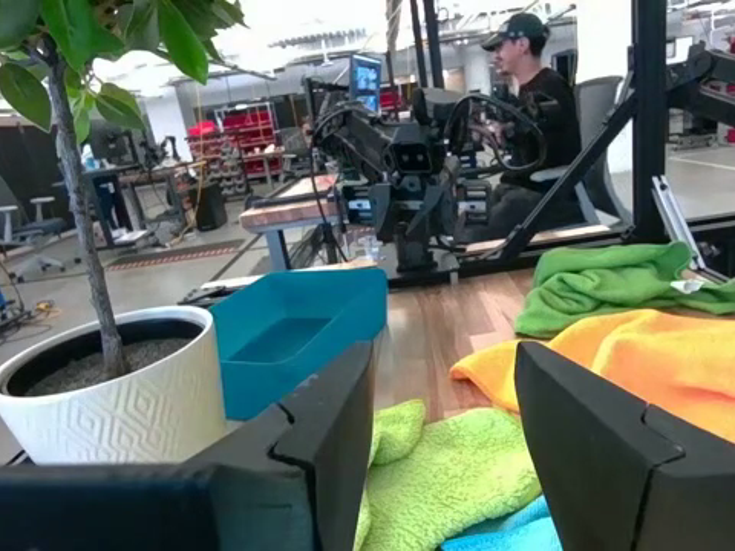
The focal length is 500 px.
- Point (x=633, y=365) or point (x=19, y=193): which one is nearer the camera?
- Point (x=633, y=365)
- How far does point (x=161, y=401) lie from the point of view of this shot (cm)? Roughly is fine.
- Approximately 30 centimeters
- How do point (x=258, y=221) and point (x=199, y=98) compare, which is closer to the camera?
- Point (x=258, y=221)
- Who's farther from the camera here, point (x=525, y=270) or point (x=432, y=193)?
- Point (x=525, y=270)
